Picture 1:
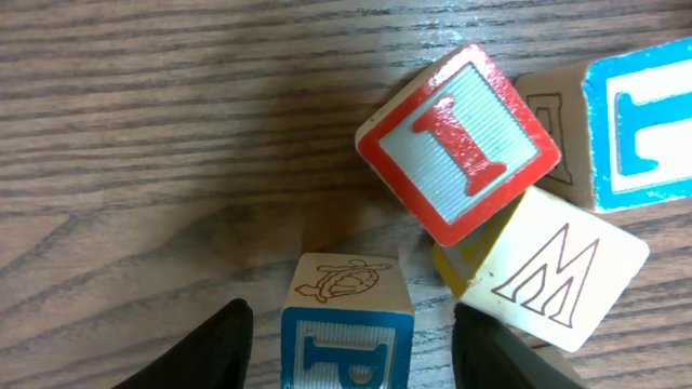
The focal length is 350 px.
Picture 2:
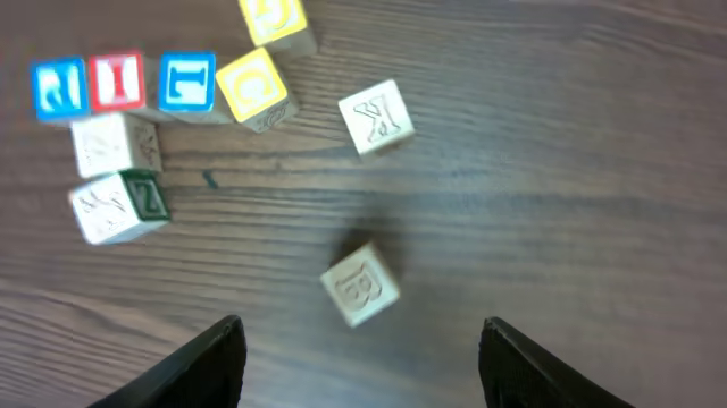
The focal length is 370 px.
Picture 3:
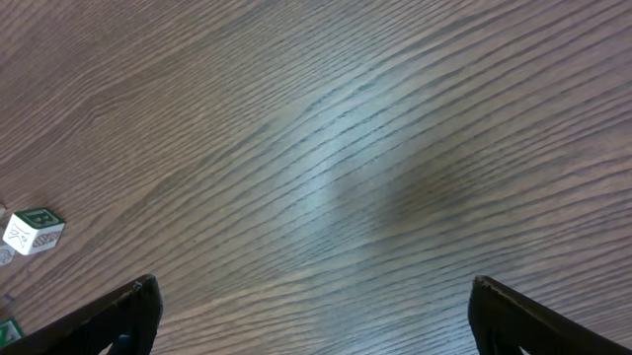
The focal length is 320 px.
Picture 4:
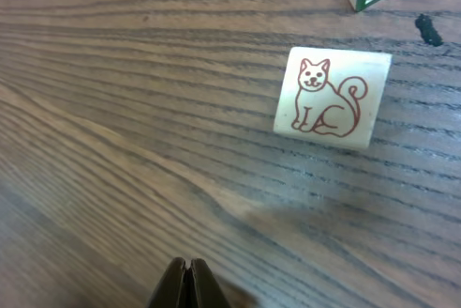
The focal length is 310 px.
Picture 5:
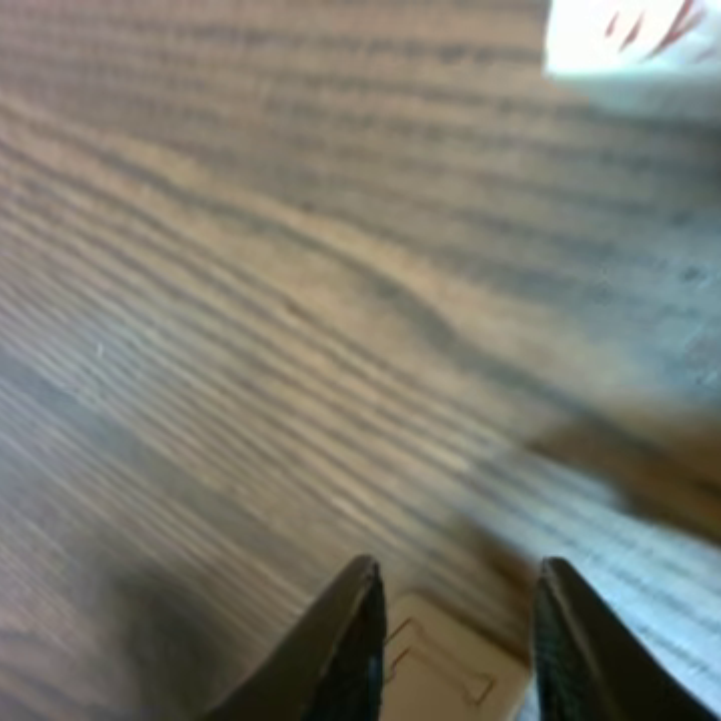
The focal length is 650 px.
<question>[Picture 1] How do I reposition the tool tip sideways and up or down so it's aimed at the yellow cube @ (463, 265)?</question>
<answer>Needs 2.8 cm right and 2.1 cm up to point at the yellow cube @ (463, 265).</answer>
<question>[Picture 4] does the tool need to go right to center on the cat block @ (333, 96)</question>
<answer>yes</answer>
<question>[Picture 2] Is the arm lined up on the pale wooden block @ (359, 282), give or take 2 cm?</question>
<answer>no</answer>
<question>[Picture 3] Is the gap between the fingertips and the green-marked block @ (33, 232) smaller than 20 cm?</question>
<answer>no</answer>
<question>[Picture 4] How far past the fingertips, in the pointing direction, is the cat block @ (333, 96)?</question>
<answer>About 2.5 cm.</answer>
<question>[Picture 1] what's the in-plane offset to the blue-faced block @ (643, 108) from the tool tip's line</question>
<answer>Move the gripper 5.7 cm right and 5.8 cm up.</answer>
